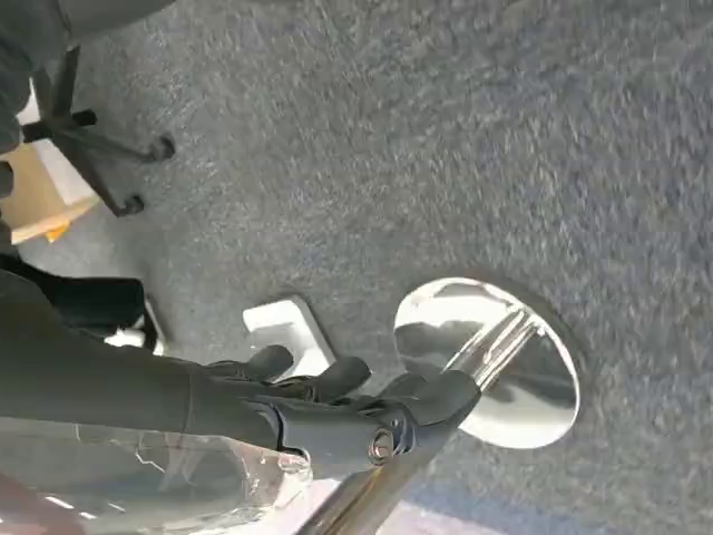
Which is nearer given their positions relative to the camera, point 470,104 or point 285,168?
point 470,104

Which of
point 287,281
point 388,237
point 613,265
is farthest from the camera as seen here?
point 287,281

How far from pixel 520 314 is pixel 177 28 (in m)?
0.873

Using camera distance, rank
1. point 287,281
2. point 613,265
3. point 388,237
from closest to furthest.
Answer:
1. point 613,265
2. point 388,237
3. point 287,281

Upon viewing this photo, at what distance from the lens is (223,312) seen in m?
1.380

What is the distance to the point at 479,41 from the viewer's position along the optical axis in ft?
1.997

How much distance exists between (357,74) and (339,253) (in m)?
0.341

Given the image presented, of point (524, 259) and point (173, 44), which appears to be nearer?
point (524, 259)

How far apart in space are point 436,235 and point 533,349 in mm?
227

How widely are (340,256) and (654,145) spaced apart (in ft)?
1.818

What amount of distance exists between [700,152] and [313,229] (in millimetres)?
634

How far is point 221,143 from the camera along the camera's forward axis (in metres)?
1.046

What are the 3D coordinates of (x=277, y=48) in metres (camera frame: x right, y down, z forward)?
(-0.137, -0.380, 0.828)

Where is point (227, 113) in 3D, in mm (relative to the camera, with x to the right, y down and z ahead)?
(-270, -323, 995)

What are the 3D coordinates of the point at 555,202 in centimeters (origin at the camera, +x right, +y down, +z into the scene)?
(25.7, -8.5, 63.7)

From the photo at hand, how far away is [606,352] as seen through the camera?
2.243 ft

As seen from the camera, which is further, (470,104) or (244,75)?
(244,75)

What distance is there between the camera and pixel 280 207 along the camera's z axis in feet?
3.317

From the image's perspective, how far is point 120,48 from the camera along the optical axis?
113.4 centimetres

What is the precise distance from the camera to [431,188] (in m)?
0.748

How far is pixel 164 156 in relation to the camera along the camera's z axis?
3.942 feet

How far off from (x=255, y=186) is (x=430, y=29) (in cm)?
52.4

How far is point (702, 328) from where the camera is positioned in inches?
23.50
